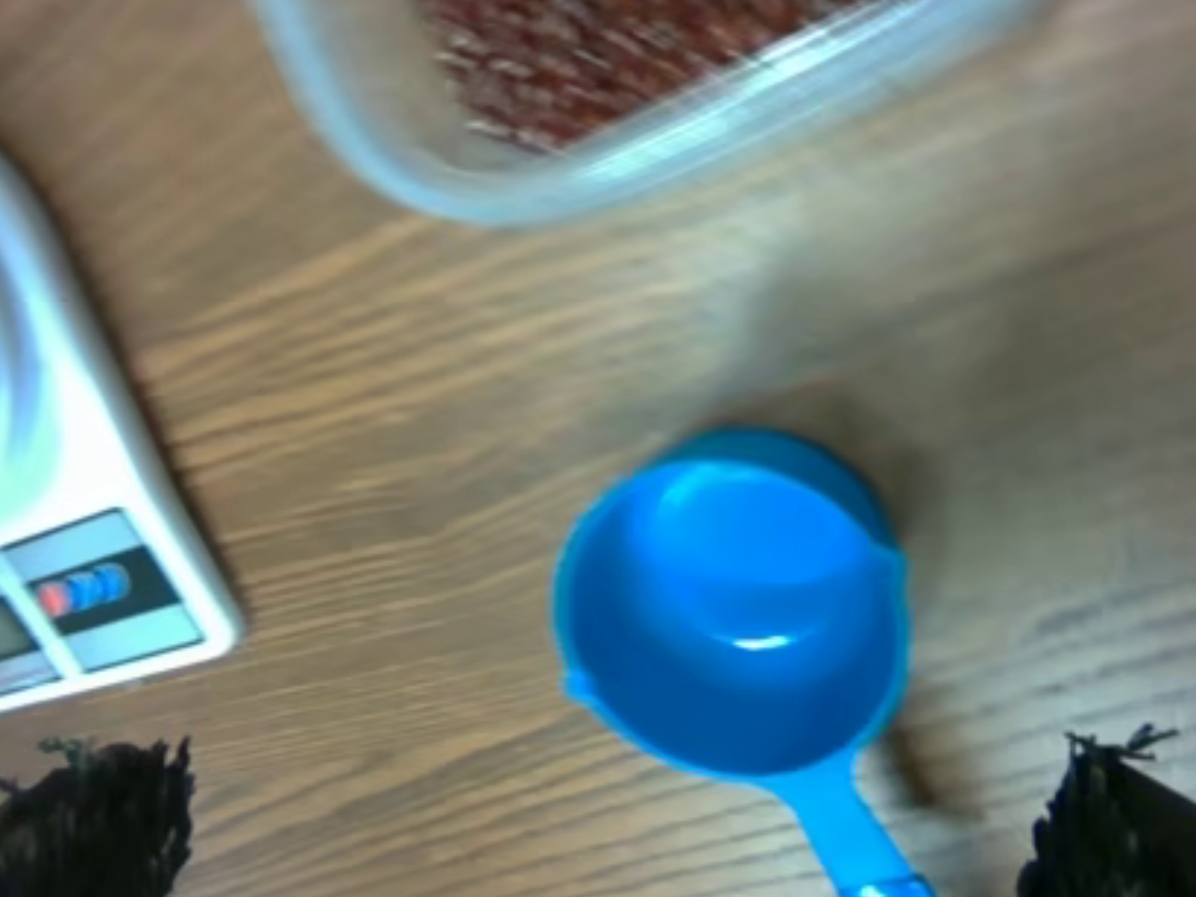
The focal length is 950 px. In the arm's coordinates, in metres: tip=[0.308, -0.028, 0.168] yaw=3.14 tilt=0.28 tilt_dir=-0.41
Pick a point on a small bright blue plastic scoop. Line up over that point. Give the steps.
Small bright blue plastic scoop: pixel (734, 570)
Spot straight below the gripper: (798, 381)
Offset right in the image ≈ -0.015 m
Offset up in the image ≈ -0.056 m
Image right, in the arm's axes = (cos(yaw), sin(yaw)) = (cos(3.14), sin(3.14)) = (-1.000, 0.002)
Image up, in the arm's axes = (-sin(yaw), cos(yaw)) = (-0.002, -1.000)
Move = offset right × image right + offset up × image up = -0.015 × (-1.000, 0.002) + (-0.056) × (-0.002, -1.000) = (0.015, 0.056) m
Goal = tip + move = (0.308, -0.028) + (0.015, 0.056) = (0.323, 0.028) m
Length of the move = √(0.015² + 0.056²) = 0.058 m
Lined up before moving (within 0.02 m)? 0.058 ≥ 0.02, so no
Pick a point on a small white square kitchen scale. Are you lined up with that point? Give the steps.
Small white square kitchen scale: pixel (51, 596)
Spot straight below the gripper: (798, 381)
Offset right in the image ≈ -0.254 m
Offset up in the image ≈ -0.091 m
Image right, in the arm's axes = (cos(yaw), sin(yaw)) = (cos(3.14), sin(3.14)) = (-1.000, 0.002)
Image up, in the arm's axes = (-sin(yaw), cos(yaw)) = (-0.002, -1.000)
Move = offset right × image right + offset up × image up = -0.254 × (-1.000, 0.002) + (-0.091) × (-0.002, -1.000) = (0.254, 0.090) m
Goal = tip + move = (0.308, -0.028) + (0.254, 0.090) = (0.562, 0.062) m
Length of the move = √(0.254² + 0.090²) = 0.269 m
Lined up (within 0.02 m)? 0.269 ≥ 0.02, so no
